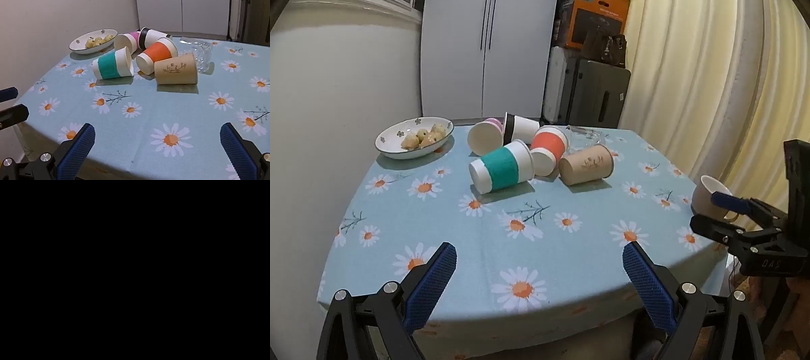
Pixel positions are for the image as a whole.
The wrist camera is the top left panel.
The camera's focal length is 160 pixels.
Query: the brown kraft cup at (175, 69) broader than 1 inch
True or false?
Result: true
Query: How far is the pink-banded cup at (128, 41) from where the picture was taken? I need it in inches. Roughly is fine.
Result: 17 inches
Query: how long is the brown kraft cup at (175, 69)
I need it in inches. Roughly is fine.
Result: 3 inches
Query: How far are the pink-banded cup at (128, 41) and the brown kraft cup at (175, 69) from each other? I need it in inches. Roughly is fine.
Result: 8 inches
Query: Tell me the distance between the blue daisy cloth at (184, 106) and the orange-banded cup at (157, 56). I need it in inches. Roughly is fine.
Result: 6 inches
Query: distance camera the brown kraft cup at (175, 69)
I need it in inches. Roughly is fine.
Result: 12 inches
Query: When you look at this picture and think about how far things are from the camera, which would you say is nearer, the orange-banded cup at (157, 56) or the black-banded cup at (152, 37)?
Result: the orange-banded cup
